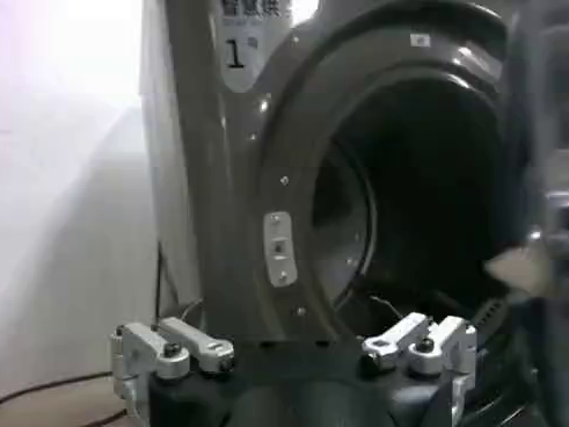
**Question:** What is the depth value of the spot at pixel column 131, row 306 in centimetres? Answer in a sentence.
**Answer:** As far as I can tell, the spot at pixel column 131, row 306 is 114.5 cm from the camera.

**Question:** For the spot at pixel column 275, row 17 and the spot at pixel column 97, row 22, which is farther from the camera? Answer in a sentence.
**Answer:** When the spot at pixel column 275, row 17 and the spot at pixel column 97, row 22 are compared by camera distance, the farther is the spot at pixel column 97, row 22.

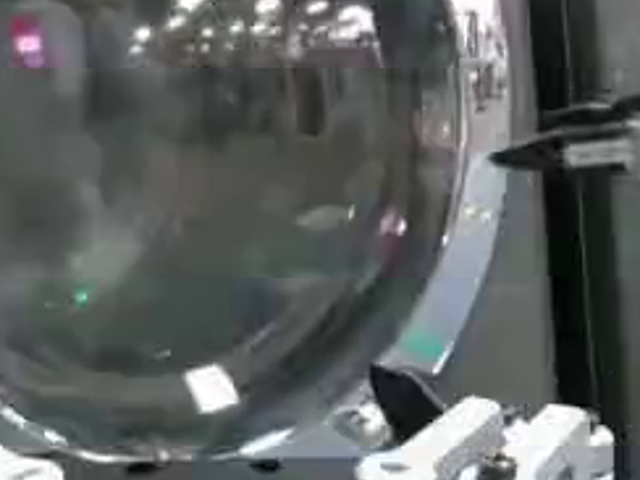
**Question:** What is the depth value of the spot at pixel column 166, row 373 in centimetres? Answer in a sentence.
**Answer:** As far as I can tell, the spot at pixel column 166, row 373 is 60.4 cm from the camera.

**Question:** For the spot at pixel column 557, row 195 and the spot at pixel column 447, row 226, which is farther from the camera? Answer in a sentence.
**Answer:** When the spot at pixel column 557, row 195 and the spot at pixel column 447, row 226 are compared by camera distance, the farther is the spot at pixel column 557, row 195.

